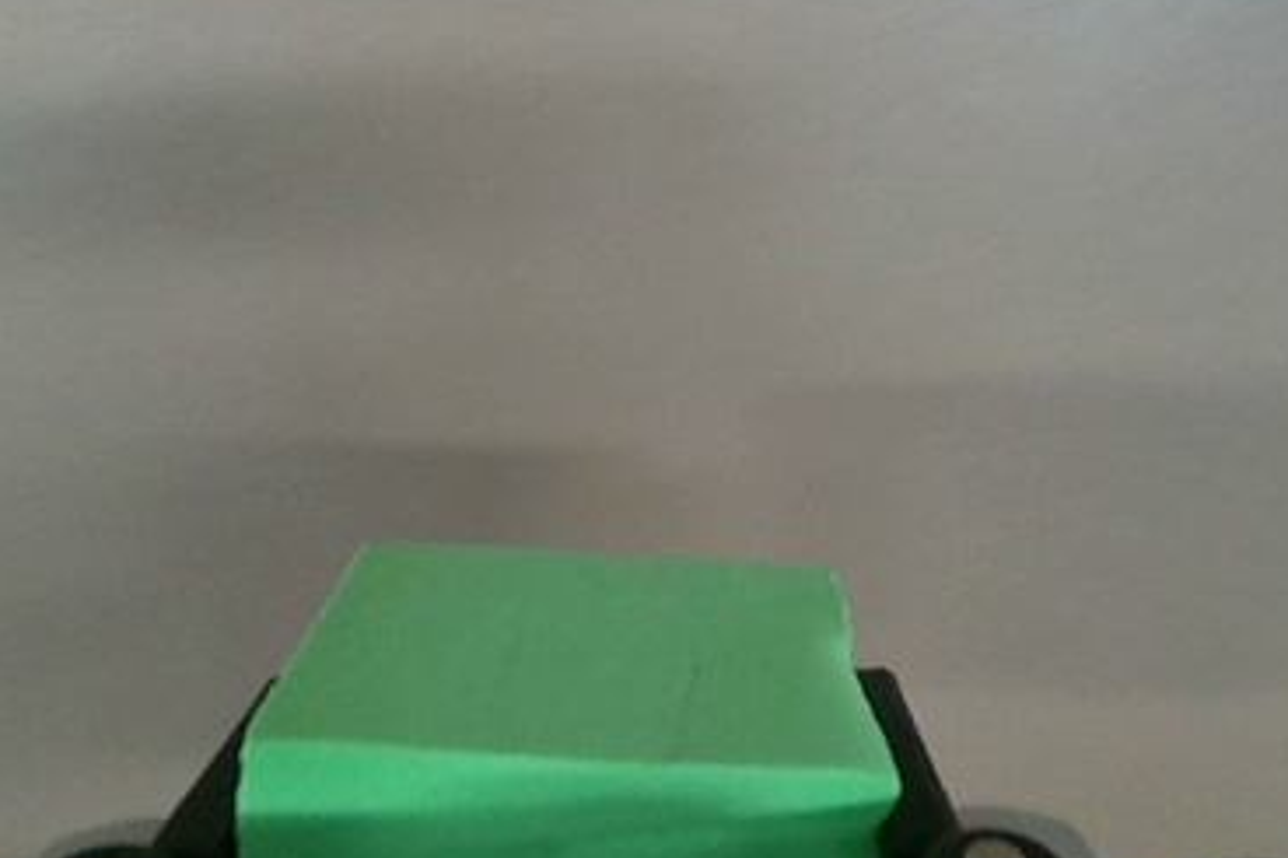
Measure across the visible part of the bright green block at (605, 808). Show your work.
Real span ≈ 5.7 cm
Endpoints: (239, 808), (887, 808)
Span in pixels = 887 − 239 = 648 px
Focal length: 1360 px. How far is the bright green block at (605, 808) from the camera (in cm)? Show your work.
Distance from the camera = focal length × real span / span in pixels = 1360 × 5.7 / 648 = 12.0 cm
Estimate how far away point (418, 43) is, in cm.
25.5
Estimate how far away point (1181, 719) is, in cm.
27.3
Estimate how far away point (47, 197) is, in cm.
26.1
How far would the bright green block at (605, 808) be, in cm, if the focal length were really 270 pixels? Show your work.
Distance from the camera = focal length × real span / span in pixels = 270 × 5.7 / 648 = 2.4 cm
